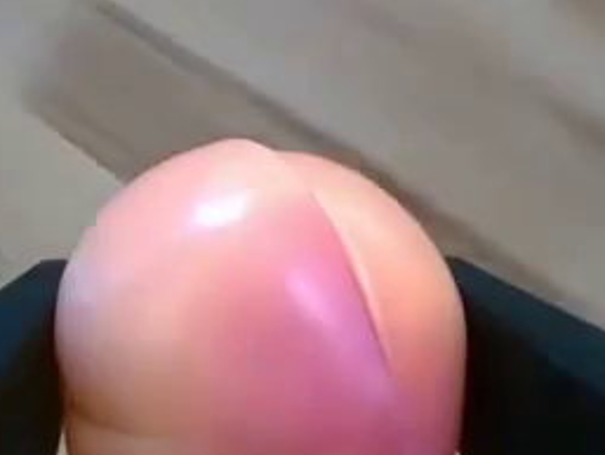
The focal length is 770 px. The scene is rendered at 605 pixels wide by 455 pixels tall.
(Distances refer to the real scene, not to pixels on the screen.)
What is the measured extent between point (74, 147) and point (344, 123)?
0.079 m

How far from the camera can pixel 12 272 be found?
0.227 metres

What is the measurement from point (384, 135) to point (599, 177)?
2.02 inches

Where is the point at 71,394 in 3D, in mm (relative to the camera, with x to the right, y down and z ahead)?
(-26, 19, 86)

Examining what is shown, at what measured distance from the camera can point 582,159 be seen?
19.6cm

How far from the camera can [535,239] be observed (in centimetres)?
20.0

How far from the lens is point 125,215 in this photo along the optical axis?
8.7 centimetres

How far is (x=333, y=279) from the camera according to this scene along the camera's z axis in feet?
0.272

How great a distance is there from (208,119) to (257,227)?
13.2cm

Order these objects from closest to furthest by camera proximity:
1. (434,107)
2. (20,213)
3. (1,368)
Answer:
(1,368) → (434,107) → (20,213)

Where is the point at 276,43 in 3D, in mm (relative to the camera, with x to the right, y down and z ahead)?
(-7, -49, 204)

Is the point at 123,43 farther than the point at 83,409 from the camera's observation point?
Yes

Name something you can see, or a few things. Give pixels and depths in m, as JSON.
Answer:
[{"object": "pink peach", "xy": [260, 354], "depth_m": 0.081}]

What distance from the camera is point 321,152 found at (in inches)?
8.18

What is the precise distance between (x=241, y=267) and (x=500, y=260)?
132mm

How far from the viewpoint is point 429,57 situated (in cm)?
20.0

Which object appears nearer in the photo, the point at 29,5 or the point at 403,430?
the point at 403,430

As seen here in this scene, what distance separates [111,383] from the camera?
8.1 cm
